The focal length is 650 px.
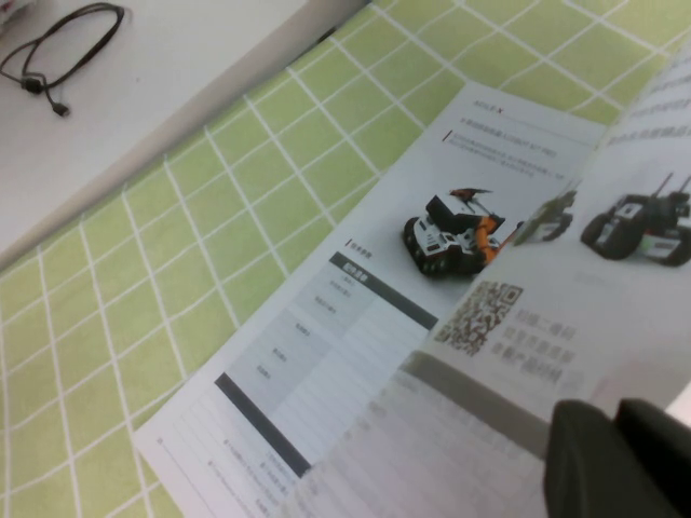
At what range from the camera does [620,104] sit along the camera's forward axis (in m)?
0.35

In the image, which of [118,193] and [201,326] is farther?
[118,193]

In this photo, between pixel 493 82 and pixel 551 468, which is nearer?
pixel 551 468

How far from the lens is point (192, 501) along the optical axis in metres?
0.33

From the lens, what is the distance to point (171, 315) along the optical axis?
0.41 m

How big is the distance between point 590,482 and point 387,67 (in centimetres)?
39.8

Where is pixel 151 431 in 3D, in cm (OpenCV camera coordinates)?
(-10.6, 8.7, 36.3)

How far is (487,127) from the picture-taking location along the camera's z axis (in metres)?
0.38

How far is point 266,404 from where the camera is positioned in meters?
0.34

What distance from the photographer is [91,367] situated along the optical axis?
0.41 m

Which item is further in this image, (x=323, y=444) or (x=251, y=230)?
(x=251, y=230)

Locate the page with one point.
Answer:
[583,313]

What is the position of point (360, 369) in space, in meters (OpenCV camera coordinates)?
(0.008, 0.048, 0.325)

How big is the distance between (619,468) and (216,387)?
0.960 ft

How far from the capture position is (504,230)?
0.33 metres

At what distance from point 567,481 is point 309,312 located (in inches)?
10.40

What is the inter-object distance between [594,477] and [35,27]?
2.654ft

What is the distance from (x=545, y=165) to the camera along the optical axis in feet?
1.12

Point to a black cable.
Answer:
[66, 49]
